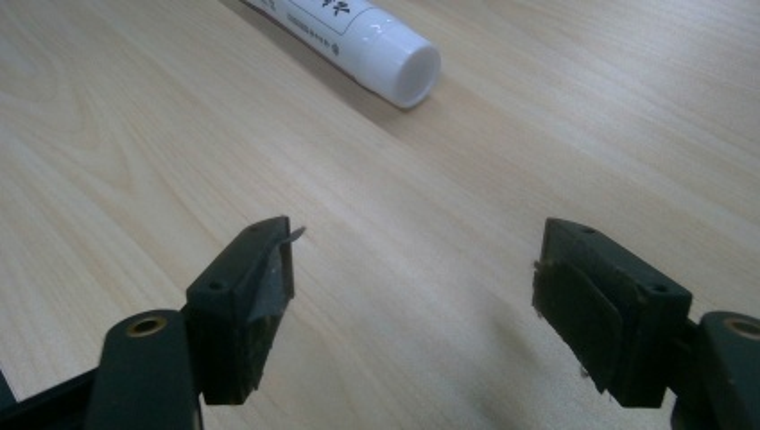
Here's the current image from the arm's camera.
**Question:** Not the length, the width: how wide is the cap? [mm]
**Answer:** It measures about 31mm.

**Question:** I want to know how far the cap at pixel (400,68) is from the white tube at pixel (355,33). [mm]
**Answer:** Somewhere around 25mm.

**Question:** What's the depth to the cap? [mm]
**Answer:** I'd estimate 148mm.

